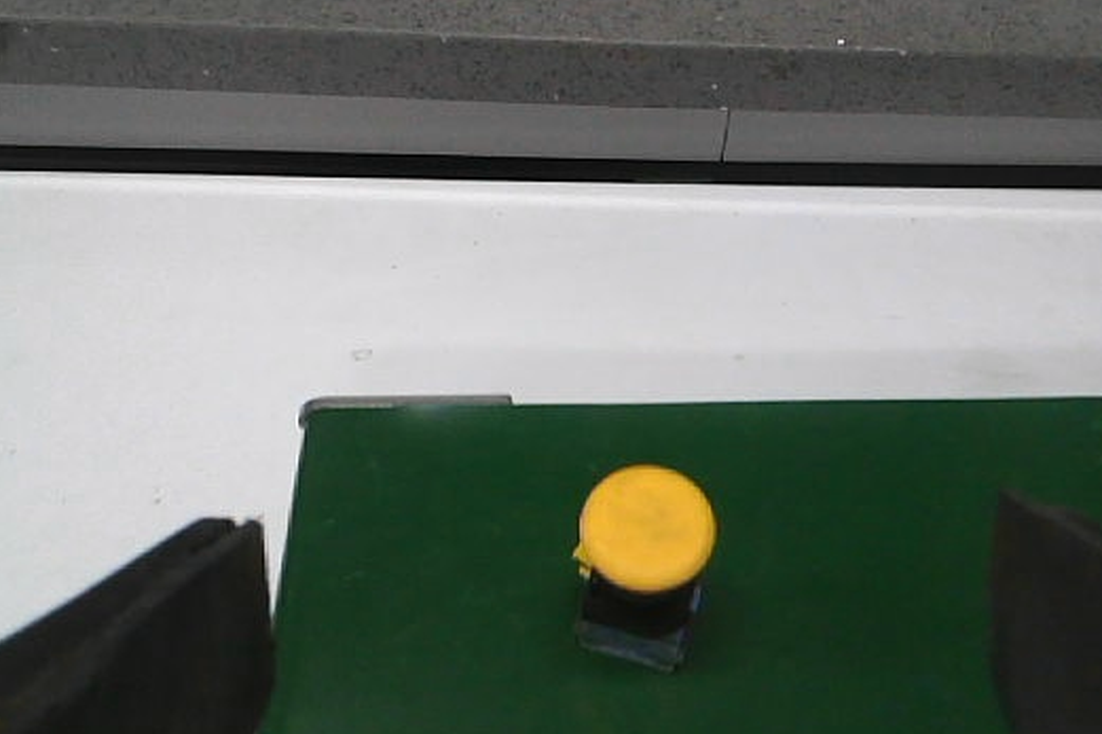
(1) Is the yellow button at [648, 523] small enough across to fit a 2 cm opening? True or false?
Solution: False.
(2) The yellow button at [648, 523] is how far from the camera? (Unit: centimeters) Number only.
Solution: 30.8
